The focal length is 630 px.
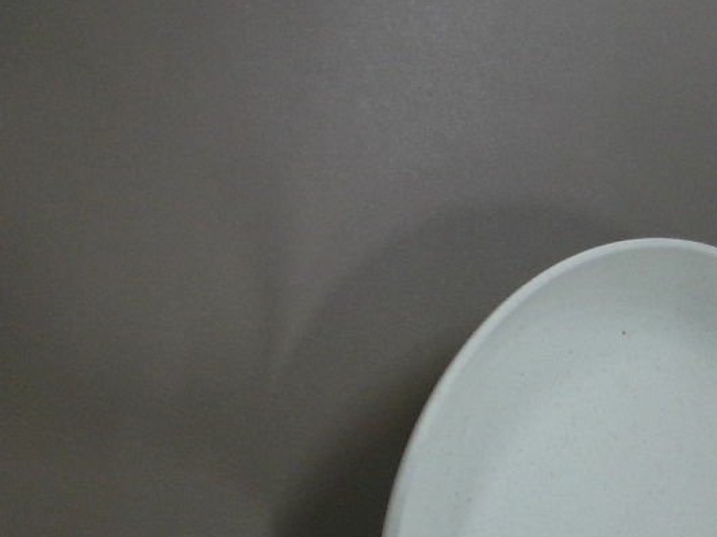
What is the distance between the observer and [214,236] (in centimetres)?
18.9

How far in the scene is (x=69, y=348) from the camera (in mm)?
172

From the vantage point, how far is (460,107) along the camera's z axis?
0.740 feet

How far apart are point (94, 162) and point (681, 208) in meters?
0.21

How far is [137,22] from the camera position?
7.60 inches

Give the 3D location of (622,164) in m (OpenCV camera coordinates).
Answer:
(0.101, -0.040, 0.245)

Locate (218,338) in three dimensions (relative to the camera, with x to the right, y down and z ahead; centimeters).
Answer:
(-4.1, 2.1, 18.4)

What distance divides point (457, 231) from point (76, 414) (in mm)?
132

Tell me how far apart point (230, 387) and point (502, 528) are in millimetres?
91

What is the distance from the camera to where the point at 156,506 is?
0.567 feet

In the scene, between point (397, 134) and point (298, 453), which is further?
point (397, 134)

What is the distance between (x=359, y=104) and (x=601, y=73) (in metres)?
0.10

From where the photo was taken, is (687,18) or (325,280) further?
(687,18)

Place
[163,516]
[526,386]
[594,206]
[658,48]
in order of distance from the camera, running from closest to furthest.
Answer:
[163,516]
[526,386]
[594,206]
[658,48]

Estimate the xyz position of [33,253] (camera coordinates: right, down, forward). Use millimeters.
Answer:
(-91, -4, 174)

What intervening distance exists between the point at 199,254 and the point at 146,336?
0.092ft

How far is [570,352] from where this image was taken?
7.99 inches

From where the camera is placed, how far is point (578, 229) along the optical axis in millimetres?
233

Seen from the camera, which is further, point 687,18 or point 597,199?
point 687,18

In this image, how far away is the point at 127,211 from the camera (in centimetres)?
18.3

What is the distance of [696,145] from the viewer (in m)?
0.26

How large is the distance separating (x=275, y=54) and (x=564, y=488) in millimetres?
167

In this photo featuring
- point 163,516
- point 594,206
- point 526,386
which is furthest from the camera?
point 594,206
